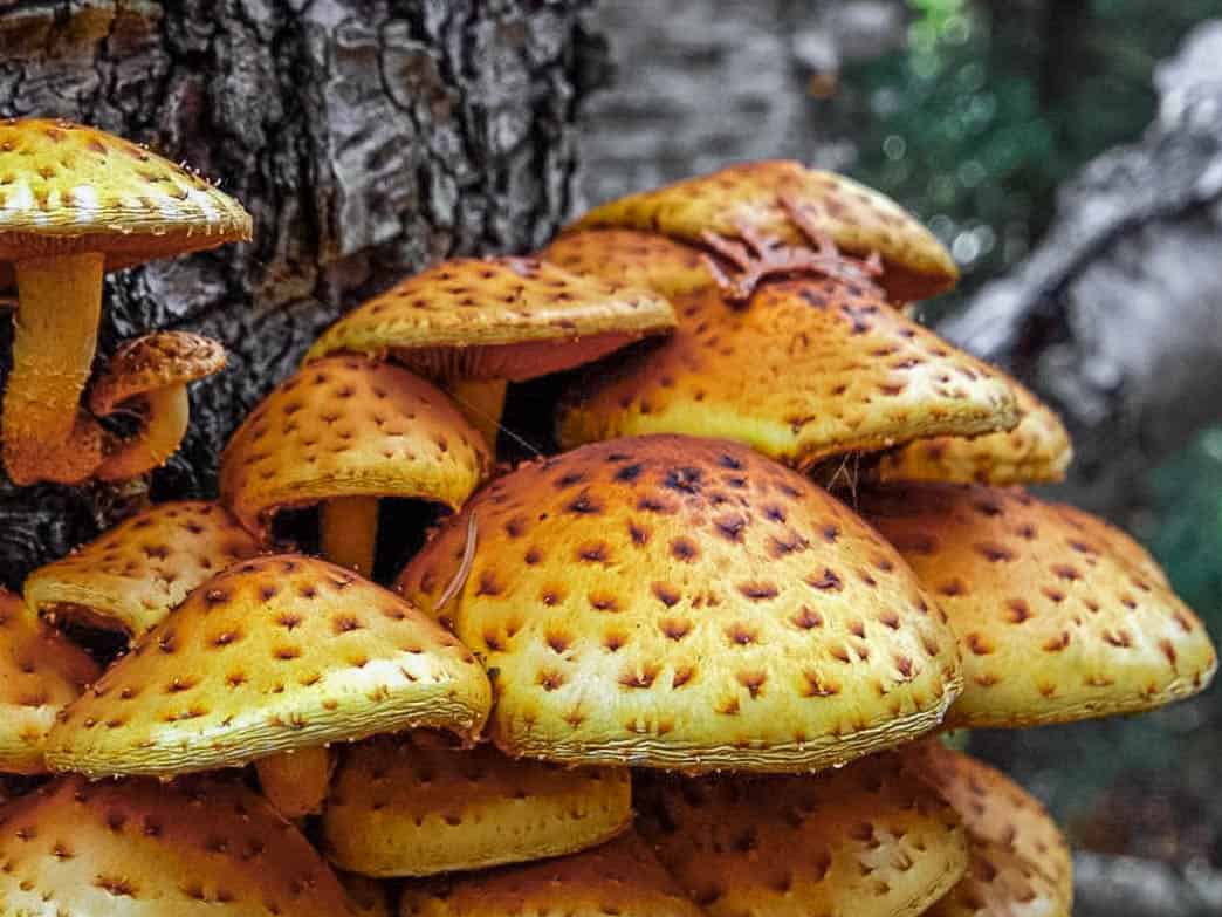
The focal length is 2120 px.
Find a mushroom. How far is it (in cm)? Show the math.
Position in the image: (695, 613)
Edge pixels: (421, 558), (956, 672)
Size in the image = sqrt((956 - 421)^2 + (672 - 558)^2) = 547 px
Actual size ≈ 9.1 cm
Distance = focal length * actual size / size in the image = 2120 * 9.1 / 547 = 35.3 cm
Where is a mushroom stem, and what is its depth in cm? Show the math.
Position in the image: (149, 436)
Edge pixels: (108, 480), (184, 387)
Size in the image = sqrt((184 - 108)^2 + (480 - 387)^2) = 120 px
Actual size ≈ 2.2 cm
Distance = focal length * actual size / size in the image = 2120 * 2.2 / 120 = 38.9 cm
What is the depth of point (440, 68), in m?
0.440
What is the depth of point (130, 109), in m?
0.390
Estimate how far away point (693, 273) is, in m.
0.426
